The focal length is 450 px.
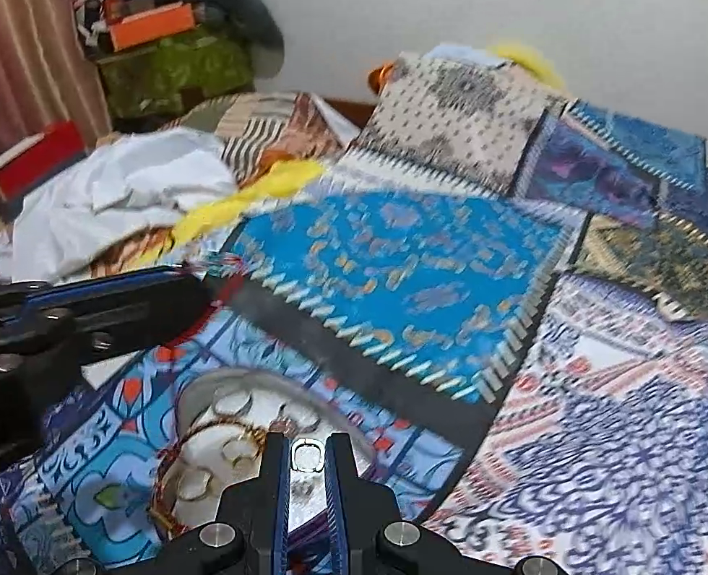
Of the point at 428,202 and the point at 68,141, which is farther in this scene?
the point at 68,141

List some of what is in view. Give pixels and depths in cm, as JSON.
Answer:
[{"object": "round white compartmented dish", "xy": [240, 399], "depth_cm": 21.1}]

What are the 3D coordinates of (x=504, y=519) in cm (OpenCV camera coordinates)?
(6.2, 8.8, 15.1)

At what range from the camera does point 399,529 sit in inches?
2.95

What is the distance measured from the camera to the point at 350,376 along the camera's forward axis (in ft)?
0.827

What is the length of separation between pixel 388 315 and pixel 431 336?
1.27 inches

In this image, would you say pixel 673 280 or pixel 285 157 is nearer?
pixel 673 280

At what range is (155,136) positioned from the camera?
86.3 cm

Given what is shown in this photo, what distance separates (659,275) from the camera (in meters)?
0.347

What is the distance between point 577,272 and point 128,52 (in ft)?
5.055

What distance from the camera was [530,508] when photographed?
6.02 inches

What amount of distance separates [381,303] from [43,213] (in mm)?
684

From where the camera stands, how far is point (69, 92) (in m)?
1.352

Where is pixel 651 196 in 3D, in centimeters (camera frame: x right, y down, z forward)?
(42.5, -14.1, 52.4)

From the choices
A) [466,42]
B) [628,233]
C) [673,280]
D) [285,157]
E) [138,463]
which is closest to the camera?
[138,463]

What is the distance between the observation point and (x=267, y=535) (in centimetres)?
7.4

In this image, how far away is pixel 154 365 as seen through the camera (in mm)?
252

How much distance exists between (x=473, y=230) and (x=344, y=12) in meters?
1.364
